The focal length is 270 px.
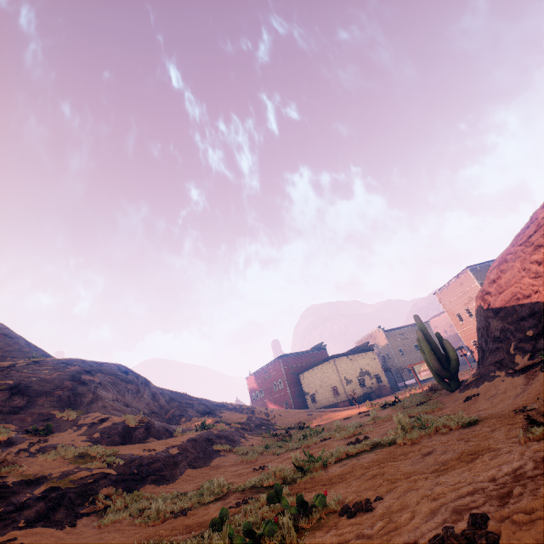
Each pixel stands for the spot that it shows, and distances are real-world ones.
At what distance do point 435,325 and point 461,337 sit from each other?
133 ft

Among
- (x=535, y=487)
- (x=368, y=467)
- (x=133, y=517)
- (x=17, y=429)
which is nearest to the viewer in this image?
(x=535, y=487)

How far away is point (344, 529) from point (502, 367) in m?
10.4

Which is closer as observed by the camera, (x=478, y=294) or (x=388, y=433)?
(x=388, y=433)

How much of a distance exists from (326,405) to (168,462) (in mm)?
38279

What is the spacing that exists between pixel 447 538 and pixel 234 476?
871 centimetres

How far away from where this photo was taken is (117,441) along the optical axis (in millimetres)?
12477

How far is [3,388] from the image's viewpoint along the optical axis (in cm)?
1506

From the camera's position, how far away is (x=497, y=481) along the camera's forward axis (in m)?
2.76

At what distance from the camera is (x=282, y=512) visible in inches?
171

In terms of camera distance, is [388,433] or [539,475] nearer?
[539,475]

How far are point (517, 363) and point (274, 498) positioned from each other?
33.0 feet

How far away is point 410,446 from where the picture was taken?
20.3 feet

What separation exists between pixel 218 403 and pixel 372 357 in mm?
27481

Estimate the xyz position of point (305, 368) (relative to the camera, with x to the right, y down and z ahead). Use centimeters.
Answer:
(657, 1886, 5319)

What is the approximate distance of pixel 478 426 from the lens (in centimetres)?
612

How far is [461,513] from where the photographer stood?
2.46m

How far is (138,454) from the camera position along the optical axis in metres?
10.3

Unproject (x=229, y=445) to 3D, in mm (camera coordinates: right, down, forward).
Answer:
(-2224, 9007, 14094)

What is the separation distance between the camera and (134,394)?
23.8 metres

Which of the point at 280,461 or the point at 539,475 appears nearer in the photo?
the point at 539,475

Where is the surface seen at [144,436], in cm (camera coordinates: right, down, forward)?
(-644, 834, 1379)

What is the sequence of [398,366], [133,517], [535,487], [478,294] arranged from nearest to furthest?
[535,487] < [133,517] < [478,294] < [398,366]
